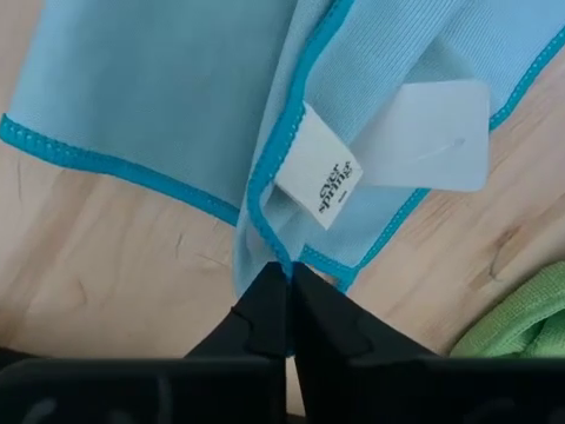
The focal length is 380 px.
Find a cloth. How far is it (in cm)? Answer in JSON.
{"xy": [558, 318], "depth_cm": 20.3}
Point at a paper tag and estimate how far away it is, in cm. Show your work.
Position in the image: (317, 178)
Edge pixels: (289, 194), (339, 140)
Apparent span = √((339 - 289)² + (194 - 140)²) = 74 px
True span ≈ 2.2 cm
Distance = focal length · true span / apparent span = 380 · 2.2 / 74 = 11.3 cm
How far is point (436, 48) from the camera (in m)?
0.121
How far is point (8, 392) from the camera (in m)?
0.036
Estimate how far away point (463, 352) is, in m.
0.216
